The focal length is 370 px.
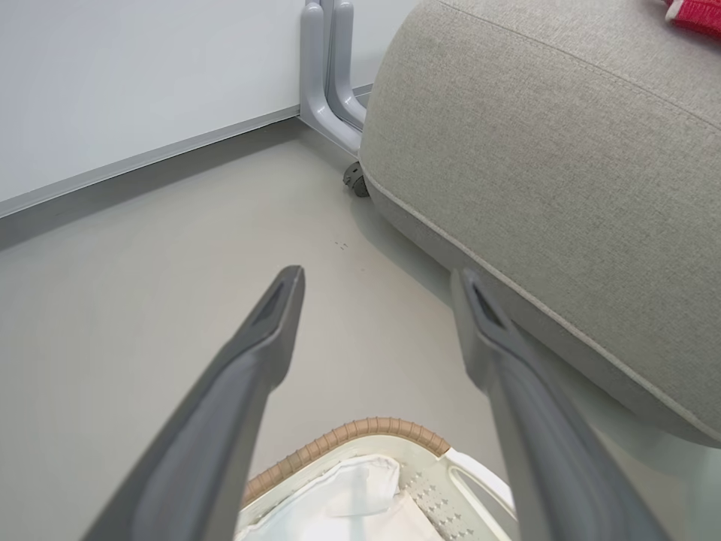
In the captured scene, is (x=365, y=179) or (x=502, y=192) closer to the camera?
(x=502, y=192)

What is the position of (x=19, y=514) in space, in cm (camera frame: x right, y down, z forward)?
(-29.3, 21.1, 30.6)

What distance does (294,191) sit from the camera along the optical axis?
23.94 inches

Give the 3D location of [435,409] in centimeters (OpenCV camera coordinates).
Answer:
(8.6, 15.9, 42.1)

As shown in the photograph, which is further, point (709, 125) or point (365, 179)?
point (365, 179)

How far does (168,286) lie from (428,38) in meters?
0.413

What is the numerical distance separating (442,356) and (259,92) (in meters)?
0.477

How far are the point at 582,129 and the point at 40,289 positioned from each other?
59.8 centimetres

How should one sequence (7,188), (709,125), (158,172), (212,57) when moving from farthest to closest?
(158,172), (212,57), (7,188), (709,125)

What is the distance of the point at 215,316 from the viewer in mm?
450

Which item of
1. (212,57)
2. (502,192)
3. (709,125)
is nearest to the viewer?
(709,125)

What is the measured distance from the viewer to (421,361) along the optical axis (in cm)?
45.7

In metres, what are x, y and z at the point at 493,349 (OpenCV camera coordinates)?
(0.029, 0.017, 0.080)

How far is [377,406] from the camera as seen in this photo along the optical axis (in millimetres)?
414

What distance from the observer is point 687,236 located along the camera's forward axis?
10.48 inches

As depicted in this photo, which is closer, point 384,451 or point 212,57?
point 384,451

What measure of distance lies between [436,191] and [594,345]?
0.228 metres

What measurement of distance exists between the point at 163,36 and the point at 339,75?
30.6 centimetres

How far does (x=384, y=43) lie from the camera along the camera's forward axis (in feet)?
2.277

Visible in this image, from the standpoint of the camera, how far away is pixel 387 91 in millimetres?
402

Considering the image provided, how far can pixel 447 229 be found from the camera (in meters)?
0.424

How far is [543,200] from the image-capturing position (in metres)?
0.326

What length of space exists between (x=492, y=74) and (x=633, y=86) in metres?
0.111
